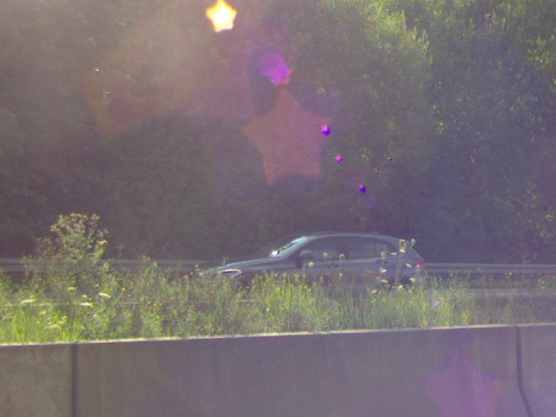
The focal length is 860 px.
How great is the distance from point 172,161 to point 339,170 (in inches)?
271

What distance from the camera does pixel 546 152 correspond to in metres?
32.4

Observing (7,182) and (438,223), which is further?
(438,223)

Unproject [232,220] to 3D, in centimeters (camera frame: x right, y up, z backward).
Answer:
(-143, -39, -2901)

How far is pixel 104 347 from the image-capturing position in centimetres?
564

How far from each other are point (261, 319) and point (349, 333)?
0.72m

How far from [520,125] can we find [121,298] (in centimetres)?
2809

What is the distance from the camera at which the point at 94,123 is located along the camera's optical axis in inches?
1042

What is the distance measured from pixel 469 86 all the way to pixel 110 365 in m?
29.1

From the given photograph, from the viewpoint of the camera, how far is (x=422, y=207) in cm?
3406

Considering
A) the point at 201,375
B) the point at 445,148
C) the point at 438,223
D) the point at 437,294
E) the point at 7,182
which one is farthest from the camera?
the point at 445,148

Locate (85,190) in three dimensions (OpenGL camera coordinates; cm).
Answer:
(-572, 49, -2716)

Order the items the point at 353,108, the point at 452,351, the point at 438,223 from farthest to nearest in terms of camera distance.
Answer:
the point at 438,223
the point at 353,108
the point at 452,351

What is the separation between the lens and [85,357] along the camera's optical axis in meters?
5.64

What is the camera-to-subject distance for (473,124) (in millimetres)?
33483

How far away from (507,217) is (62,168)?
17240 millimetres

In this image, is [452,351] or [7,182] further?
[7,182]

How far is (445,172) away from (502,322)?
27.6m

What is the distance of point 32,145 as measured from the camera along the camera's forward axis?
25349 mm

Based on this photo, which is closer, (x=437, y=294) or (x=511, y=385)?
(x=511, y=385)

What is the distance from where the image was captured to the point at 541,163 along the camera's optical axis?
33054mm

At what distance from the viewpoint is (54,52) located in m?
26.2

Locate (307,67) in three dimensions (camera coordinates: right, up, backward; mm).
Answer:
(1093, 4587, -29413)
